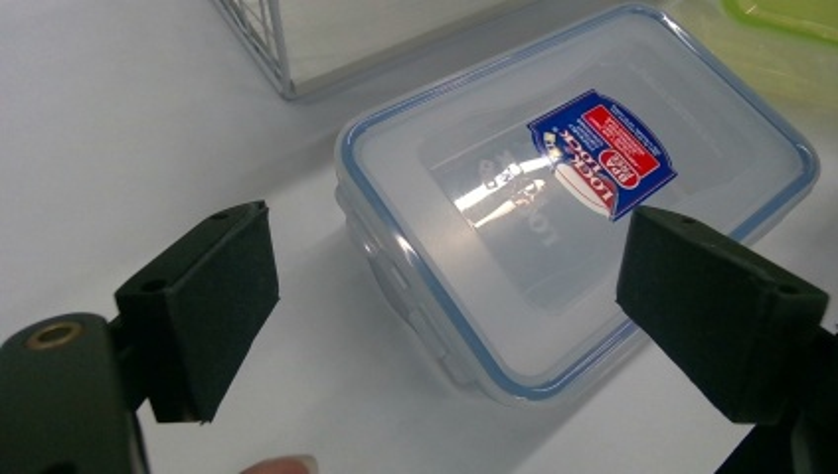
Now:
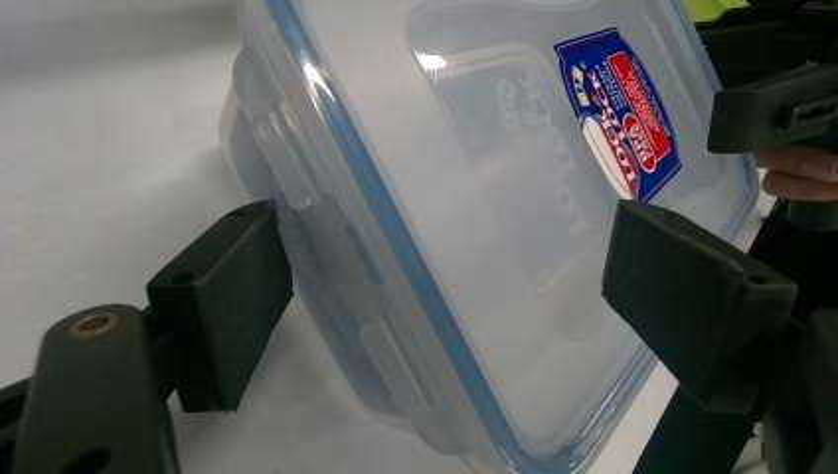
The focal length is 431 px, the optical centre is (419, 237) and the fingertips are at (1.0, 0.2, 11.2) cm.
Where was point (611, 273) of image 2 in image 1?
[627, 281]
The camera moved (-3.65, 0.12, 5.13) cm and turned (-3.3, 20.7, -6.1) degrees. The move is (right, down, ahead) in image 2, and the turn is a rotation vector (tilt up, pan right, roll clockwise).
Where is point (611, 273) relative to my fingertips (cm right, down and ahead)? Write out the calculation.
Match in image 1: (627, 281)
Lens distortion: small
With the camera's turn undone = (627, 281) rotated by (3.3, -20.7, 6.1) degrees = (453, 265)
Disparity in x = 453 - 611 = -158 px
Pixels from centre = 453 - 419 = 34 px
Depth = (focal length * move right - pixels from centre * move ahead) / disparity = (431 * (-3.65) - 34 * 5.13) / (-158) = (-1573.15 - 174.42) / (-158) = -1747.57 / (-158) = 11.1 cm
Right of the camera = (x - centre x) * depth / focal length = (611 - 419) * 11.1 / 431 = 4.9 cm
Down from the camera = (y - centre y) * depth / focal length = (273 - 237) * 11.1 / 431 = 0.9 cm
Offset = (right, down, depth) - fingertips = (4.9, 0.9, 11.1) - (1.0, 0.2, 11.2) = (3.9, 0.7, -0.1) cm
Between the fingers? maybe
